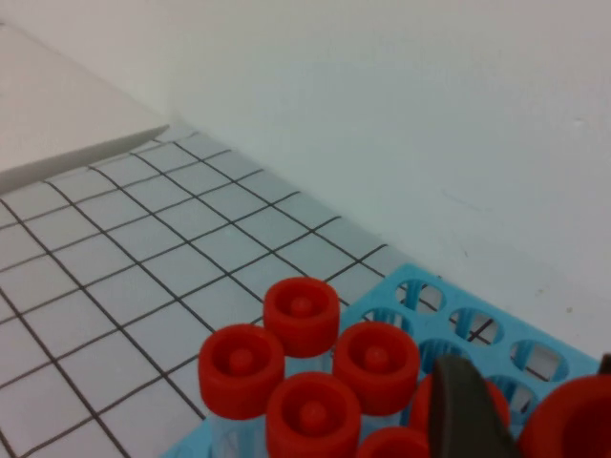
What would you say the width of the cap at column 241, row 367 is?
1.0 in

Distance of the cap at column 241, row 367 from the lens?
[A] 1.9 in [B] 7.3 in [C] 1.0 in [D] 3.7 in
B

